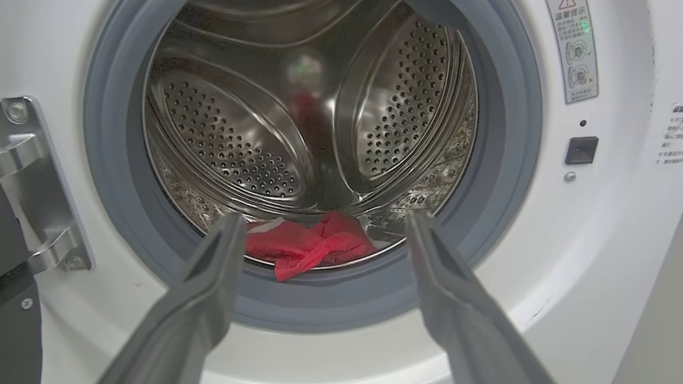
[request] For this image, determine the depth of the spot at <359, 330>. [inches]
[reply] The camera is 15.6 in from the spot at <359, 330>.
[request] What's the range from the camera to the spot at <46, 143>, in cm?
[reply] It's roughly 28.2 cm from the lens.
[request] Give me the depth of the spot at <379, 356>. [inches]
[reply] Close to 16.2 in.
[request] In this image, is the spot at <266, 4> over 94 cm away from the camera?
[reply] no
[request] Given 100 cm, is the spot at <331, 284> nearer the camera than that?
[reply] yes
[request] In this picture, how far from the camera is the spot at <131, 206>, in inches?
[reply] Somewhere near 12.4 in.
